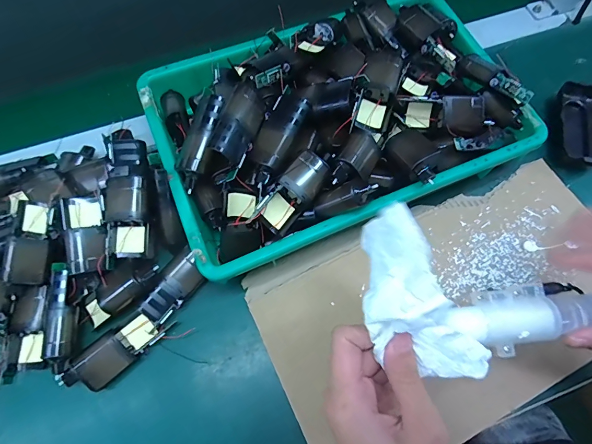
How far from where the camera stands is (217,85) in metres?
0.382

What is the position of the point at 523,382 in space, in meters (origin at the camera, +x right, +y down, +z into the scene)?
(0.208, 0.147, 0.327)

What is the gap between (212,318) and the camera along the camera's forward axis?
1.212ft

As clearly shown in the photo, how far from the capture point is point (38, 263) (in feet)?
1.178

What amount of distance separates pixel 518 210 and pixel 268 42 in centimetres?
33.2

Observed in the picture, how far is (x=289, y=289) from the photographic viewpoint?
1.230ft

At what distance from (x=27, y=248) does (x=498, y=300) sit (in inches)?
15.79

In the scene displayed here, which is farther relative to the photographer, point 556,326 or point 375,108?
point 375,108

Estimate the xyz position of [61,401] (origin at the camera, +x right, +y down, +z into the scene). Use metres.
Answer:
(-0.212, 0.164, 0.351)

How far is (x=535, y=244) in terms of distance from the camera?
1.221 ft

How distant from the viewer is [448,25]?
39.8 centimetres

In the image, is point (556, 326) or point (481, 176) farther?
point (481, 176)

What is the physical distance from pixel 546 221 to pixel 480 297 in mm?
207

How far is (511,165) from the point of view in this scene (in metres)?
0.414

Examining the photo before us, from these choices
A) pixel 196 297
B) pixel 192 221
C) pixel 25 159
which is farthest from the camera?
pixel 25 159

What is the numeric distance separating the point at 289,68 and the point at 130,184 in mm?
192

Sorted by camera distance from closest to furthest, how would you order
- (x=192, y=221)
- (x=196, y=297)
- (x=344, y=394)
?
(x=344, y=394)
(x=192, y=221)
(x=196, y=297)

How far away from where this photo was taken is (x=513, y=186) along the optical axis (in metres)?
0.403

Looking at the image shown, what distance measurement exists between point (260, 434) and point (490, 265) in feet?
0.904

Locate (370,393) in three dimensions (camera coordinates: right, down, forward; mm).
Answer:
(46, 105, 226)

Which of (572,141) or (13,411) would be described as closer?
(13,411)

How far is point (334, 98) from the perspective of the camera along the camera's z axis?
0.332 m

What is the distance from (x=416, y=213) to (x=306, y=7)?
911 mm
